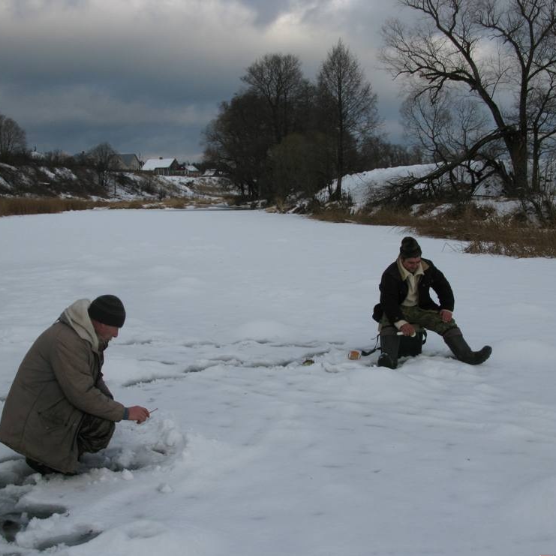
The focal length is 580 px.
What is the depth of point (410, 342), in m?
5.531
